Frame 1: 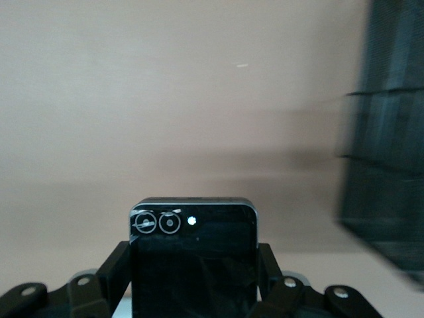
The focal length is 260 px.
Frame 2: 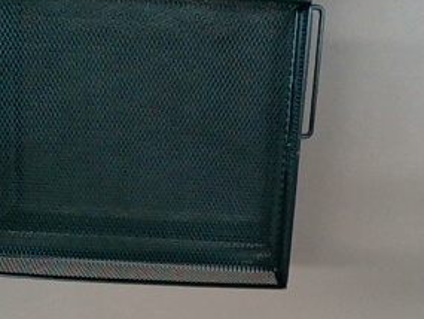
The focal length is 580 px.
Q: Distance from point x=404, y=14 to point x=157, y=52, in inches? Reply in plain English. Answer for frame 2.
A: Measured point to point, point x=157, y=52 and point x=404, y=14 are 8.9 inches apart.
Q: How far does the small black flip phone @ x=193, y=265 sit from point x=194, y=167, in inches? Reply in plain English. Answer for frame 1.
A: In the real scene, point x=194, y=167 and the small black flip phone @ x=193, y=265 are separated by 8.8 inches, point to point.
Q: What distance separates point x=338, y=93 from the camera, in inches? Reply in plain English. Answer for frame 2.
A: The depth of point x=338, y=93 is 21.0 inches.
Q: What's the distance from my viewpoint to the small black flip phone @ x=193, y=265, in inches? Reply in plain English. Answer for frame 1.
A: As far as I can tell, the small black flip phone @ x=193, y=265 is 5.5 inches from the camera.
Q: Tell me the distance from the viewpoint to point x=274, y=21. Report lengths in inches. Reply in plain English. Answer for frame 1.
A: The camera is separated from point x=274, y=21 by 13.0 inches.
